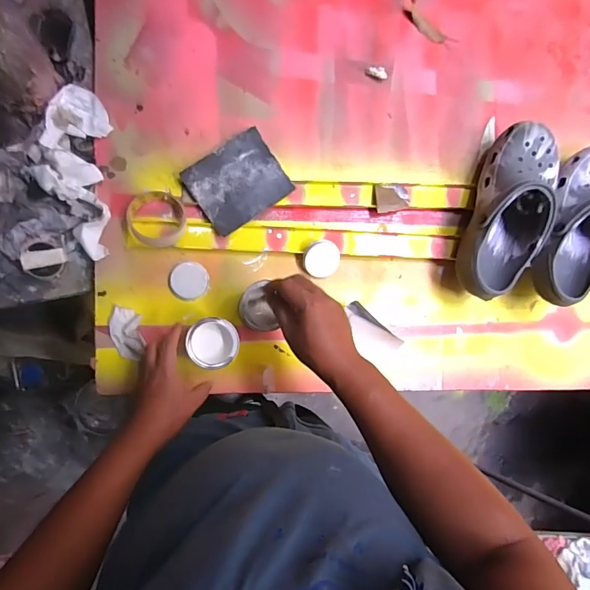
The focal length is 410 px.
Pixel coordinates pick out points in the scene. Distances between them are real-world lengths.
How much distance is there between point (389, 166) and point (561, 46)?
1.221 ft

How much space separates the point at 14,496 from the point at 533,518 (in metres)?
1.904

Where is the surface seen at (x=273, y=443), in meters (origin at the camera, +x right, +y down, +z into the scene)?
(-0.022, 0.153, 0.398)

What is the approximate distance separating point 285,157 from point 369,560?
0.588 meters

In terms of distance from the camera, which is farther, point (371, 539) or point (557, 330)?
point (557, 330)

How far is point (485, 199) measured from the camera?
0.677m

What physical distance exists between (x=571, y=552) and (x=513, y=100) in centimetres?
89.6

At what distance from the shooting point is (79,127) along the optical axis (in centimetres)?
62.7

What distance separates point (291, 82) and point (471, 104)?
31.1 centimetres

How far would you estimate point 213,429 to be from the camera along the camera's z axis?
1.769ft

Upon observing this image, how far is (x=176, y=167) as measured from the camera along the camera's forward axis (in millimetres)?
651

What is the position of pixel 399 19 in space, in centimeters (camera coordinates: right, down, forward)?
(16.8, -43.4, 73.7)

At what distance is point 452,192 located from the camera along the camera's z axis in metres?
0.736

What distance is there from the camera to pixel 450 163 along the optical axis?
29.17 inches

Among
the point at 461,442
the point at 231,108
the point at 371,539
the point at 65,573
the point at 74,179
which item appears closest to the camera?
the point at 371,539

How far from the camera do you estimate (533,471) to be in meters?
1.669

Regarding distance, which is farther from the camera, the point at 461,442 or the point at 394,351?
the point at 461,442

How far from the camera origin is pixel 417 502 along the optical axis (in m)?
0.390

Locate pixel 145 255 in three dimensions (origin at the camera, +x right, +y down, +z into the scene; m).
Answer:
(-0.225, -0.054, 0.622)

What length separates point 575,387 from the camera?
29.37 inches

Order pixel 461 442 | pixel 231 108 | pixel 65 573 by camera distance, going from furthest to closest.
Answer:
1. pixel 461 442
2. pixel 231 108
3. pixel 65 573

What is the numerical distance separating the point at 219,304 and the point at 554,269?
540 millimetres
